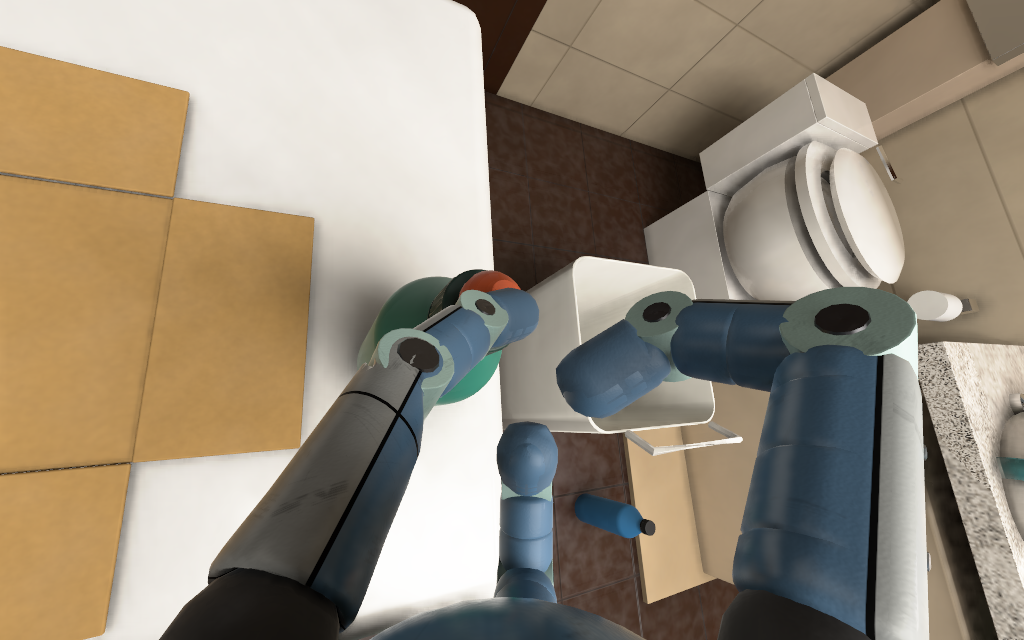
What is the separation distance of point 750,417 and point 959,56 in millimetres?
1277

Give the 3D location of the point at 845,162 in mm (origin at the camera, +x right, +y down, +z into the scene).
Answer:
(984, -465, 1129)

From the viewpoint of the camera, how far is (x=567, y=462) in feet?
4.336

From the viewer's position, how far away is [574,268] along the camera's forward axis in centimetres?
82.2

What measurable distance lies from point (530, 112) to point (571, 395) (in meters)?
1.791

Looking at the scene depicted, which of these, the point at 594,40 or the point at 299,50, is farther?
the point at 594,40

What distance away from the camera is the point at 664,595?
1334mm

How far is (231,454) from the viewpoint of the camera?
0.850 feet

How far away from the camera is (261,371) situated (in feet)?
0.891

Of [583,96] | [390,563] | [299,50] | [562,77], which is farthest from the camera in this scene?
[583,96]

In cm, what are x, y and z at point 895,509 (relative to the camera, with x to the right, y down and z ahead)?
(4.5, 2.2, 4.5)

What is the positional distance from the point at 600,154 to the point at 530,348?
3.989 ft

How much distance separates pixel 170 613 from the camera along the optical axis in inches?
9.01

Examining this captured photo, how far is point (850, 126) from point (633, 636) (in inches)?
66.28

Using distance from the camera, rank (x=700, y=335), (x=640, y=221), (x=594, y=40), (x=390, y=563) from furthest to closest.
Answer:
(x=640, y=221), (x=594, y=40), (x=390, y=563), (x=700, y=335)

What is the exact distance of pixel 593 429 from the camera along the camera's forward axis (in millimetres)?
760

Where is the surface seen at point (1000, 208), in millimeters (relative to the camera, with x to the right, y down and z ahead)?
(1510, -345, 1184)

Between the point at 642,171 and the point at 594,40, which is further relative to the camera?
the point at 642,171

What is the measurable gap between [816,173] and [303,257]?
1444 mm

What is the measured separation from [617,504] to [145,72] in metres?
1.283

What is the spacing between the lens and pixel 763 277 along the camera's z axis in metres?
1.290

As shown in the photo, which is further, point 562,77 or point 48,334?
point 562,77

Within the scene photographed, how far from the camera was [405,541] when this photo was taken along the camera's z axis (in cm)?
29.2
